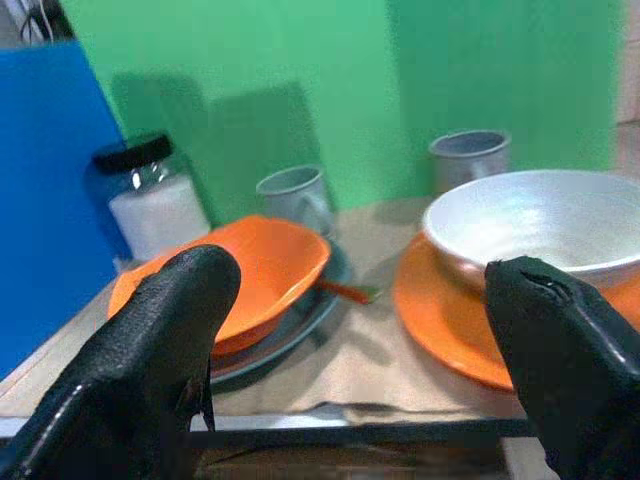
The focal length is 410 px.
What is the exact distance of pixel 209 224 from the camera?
0.595 metres

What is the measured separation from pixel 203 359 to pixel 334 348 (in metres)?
0.249

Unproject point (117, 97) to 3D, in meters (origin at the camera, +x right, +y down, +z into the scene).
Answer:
(-0.273, -0.190, 0.536)

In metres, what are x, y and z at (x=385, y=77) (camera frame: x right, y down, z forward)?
(0.071, -0.190, 0.474)

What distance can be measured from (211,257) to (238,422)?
0.230m

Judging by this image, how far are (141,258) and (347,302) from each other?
0.310m

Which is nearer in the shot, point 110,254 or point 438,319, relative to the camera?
point 438,319

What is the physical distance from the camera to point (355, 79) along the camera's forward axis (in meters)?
0.480

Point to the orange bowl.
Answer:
(265, 269)

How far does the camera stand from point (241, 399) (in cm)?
29.9

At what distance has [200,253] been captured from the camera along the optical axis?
0.090m

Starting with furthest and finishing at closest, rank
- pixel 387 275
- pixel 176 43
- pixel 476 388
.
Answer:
pixel 176 43, pixel 387 275, pixel 476 388

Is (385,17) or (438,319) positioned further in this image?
(385,17)

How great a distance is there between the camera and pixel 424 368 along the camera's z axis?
0.284 meters

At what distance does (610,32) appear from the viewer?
1.369 ft

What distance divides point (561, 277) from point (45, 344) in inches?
19.88

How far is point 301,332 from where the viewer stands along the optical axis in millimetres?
302

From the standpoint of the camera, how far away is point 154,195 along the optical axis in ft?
1.635
